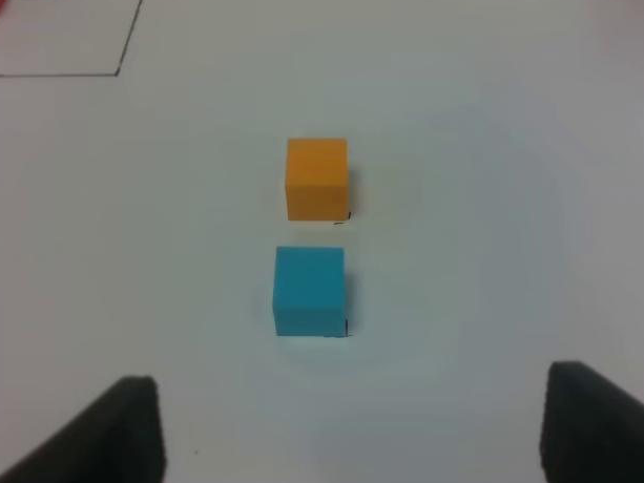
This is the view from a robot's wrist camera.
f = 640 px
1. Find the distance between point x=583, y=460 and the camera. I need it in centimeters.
Approximately 10.3 cm
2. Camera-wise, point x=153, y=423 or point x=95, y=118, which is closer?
Point x=153, y=423
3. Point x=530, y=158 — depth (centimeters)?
Approximately 47.6 cm
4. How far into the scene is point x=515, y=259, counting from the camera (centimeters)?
Approximately 42.6 cm
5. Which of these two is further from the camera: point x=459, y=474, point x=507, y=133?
Point x=507, y=133
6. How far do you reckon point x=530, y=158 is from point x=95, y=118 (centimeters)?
Approximately 33.3 cm
